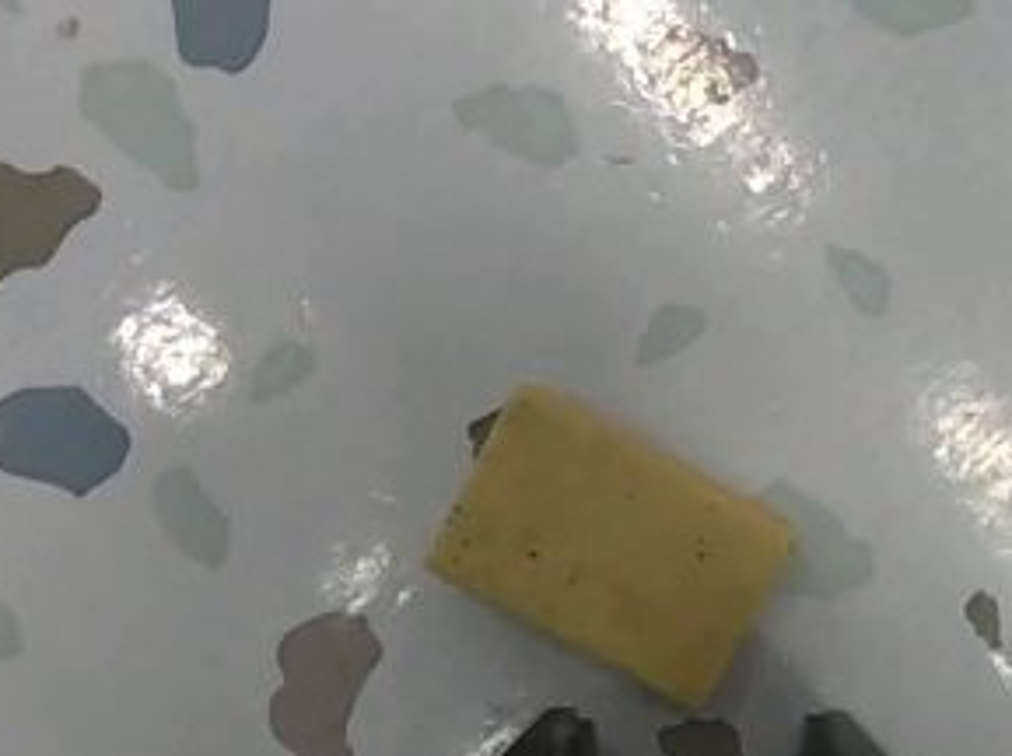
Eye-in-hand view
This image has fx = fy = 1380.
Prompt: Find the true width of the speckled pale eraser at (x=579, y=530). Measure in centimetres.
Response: 2.1

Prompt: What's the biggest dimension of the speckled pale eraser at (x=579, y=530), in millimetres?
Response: 33

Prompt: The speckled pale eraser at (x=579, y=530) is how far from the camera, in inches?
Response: 5.5

